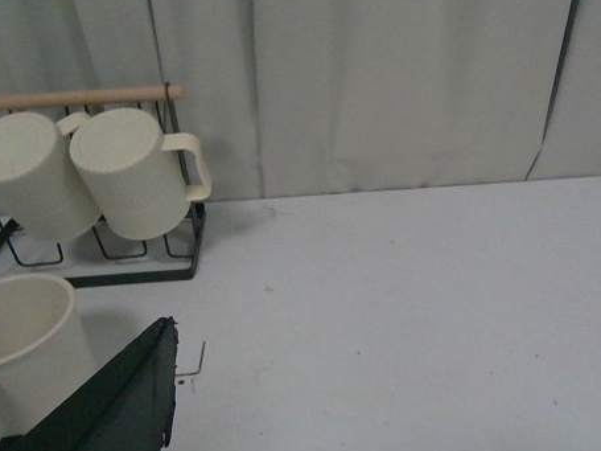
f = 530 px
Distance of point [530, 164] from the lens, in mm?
~647 mm.
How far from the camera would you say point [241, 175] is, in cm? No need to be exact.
~63 cm.
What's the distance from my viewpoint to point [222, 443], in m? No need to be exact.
~0.38 m.
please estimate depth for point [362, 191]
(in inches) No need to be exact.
~26 in.
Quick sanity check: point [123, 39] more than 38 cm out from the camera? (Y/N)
Y.
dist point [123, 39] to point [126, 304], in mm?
~257 mm.
